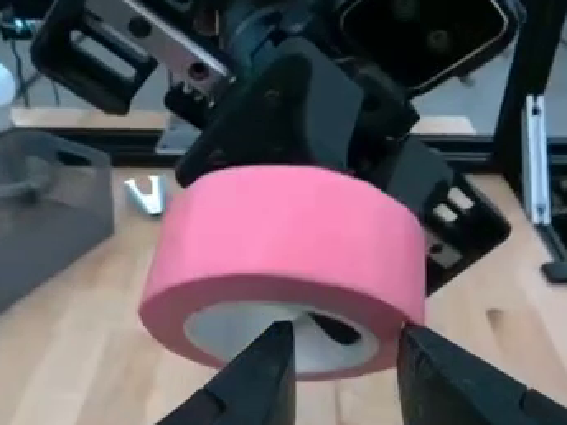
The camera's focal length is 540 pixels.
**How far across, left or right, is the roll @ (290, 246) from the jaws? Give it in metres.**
0.010 m to the left

